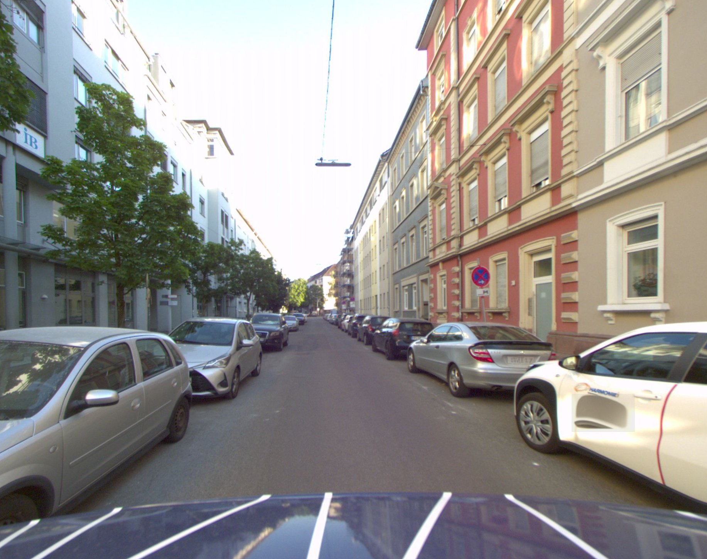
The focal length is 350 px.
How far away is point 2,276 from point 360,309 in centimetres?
4292

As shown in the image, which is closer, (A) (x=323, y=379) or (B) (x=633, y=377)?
(B) (x=633, y=377)

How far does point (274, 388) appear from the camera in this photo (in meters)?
7.71

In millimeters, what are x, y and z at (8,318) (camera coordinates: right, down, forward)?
(-10320, 1157, 9712)

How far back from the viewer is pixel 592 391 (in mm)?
3241

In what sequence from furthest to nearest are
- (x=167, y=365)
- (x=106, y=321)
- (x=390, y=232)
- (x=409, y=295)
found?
(x=390, y=232)
(x=409, y=295)
(x=106, y=321)
(x=167, y=365)

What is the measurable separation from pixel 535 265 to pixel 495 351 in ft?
23.0

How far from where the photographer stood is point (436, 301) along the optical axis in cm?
1967

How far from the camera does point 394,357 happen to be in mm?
11251

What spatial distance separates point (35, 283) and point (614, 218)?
17.4 meters

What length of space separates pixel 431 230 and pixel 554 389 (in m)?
17.5

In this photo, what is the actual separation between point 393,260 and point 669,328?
2438 cm

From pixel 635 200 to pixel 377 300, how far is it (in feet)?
98.8

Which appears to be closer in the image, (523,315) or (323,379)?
(323,379)

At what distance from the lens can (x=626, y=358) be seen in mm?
3099

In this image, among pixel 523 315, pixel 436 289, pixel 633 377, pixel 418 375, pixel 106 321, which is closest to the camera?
pixel 633 377

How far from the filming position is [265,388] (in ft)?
25.7

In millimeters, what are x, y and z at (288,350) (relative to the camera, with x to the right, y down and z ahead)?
(-3140, 3393, 16324)

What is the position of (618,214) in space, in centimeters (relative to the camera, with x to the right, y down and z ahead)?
(589, -138, 851)

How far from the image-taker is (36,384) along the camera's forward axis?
2.44m

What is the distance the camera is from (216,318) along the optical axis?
33206 mm

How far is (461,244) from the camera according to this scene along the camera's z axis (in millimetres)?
17001

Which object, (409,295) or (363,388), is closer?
(363,388)
